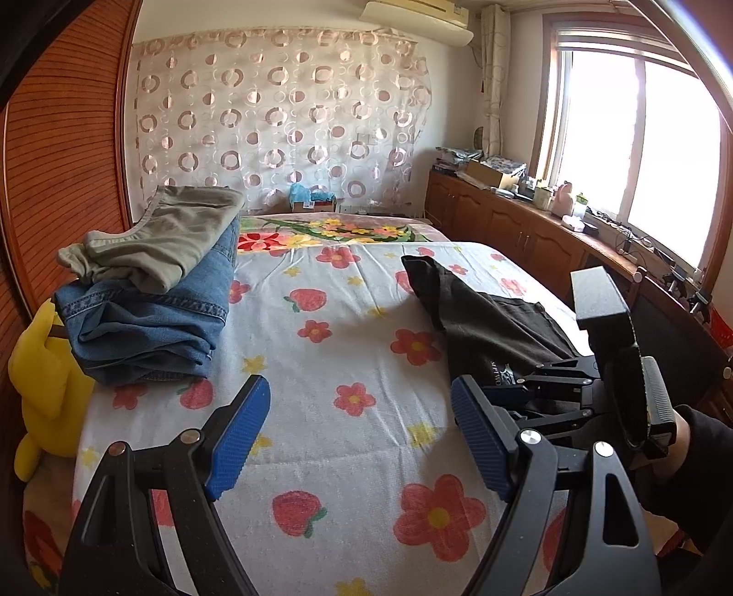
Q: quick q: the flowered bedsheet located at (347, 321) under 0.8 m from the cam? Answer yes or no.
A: yes
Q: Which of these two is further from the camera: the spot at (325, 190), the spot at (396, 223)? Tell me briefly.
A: The spot at (325, 190), I'd say.
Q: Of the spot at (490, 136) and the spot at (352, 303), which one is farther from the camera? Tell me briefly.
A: That would be the spot at (490, 136).
